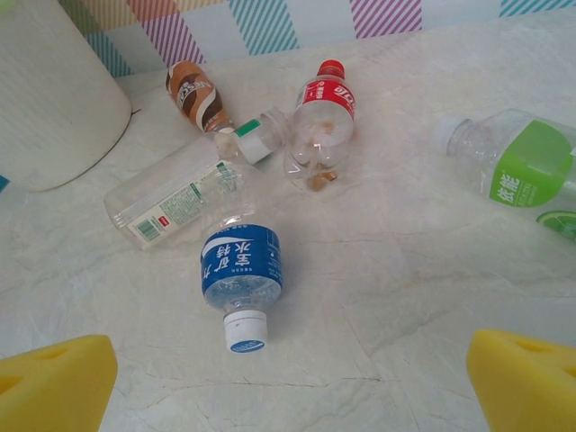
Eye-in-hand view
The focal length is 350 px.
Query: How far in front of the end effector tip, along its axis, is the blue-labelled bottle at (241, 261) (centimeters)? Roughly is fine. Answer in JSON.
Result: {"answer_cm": 15}
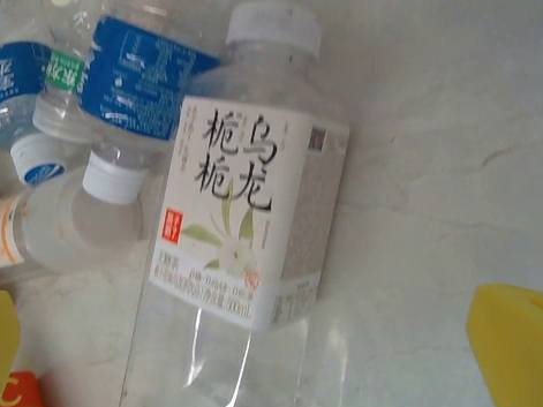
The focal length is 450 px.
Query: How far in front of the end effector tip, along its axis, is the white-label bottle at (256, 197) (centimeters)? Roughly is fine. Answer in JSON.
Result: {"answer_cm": 7}
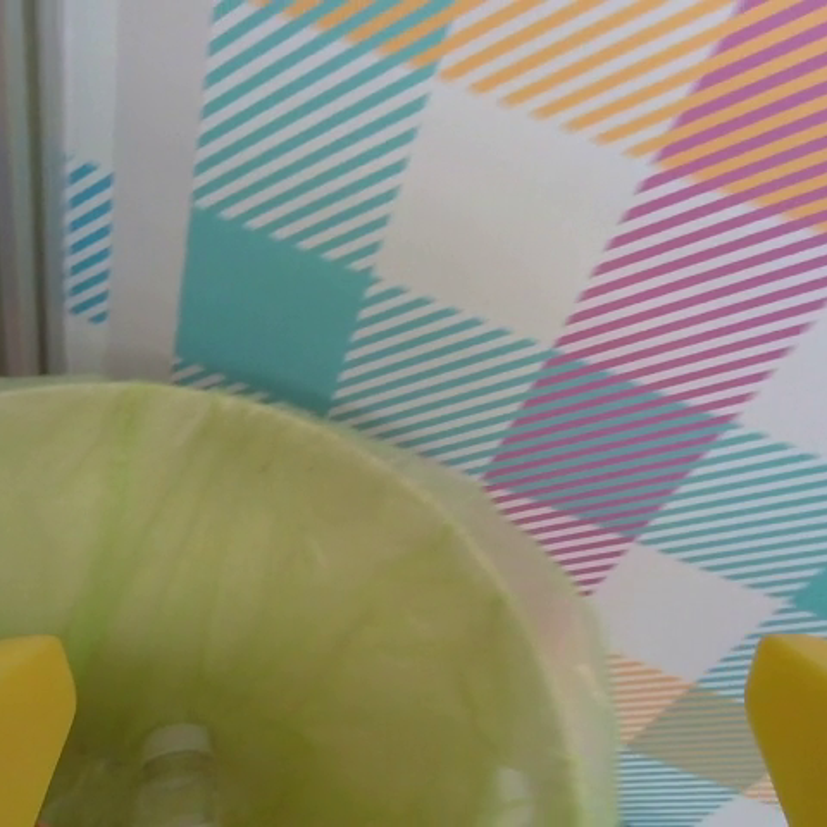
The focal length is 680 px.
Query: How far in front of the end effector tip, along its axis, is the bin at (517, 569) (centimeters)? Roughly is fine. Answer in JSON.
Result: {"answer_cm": 13}
